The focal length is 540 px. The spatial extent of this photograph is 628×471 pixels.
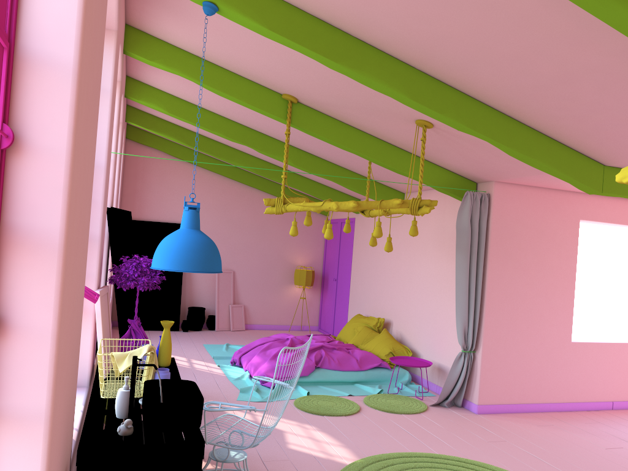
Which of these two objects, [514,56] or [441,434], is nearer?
[514,56]

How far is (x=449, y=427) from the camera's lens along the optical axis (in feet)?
20.3

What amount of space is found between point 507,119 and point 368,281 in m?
5.64

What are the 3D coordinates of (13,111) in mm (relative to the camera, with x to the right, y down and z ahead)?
(-978, -422, 1768)

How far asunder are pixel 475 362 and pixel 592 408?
1.94 m

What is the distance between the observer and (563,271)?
722cm

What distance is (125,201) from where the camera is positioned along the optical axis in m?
11.1

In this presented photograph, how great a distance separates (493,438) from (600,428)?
1.66 meters

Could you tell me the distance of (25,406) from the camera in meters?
1.80

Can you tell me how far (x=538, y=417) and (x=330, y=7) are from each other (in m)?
5.55

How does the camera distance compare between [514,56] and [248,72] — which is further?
[248,72]

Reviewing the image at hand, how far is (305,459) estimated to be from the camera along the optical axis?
497 cm

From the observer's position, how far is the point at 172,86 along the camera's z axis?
24.3 ft

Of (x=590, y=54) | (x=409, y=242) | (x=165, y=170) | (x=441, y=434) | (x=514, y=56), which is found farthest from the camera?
(x=165, y=170)

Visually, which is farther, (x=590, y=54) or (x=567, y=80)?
(x=567, y=80)

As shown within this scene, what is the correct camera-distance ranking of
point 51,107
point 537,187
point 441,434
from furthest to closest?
point 537,187
point 441,434
point 51,107

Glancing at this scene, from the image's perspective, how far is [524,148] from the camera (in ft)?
16.2

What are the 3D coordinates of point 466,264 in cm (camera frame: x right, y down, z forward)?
(191, 29, 683)

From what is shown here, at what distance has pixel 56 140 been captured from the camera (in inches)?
71.3

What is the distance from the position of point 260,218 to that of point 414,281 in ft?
15.1

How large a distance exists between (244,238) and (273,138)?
4.02m

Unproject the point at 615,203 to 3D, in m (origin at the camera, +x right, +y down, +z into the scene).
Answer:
(4.15, -0.52, 7.49)

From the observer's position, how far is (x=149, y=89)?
772 centimetres
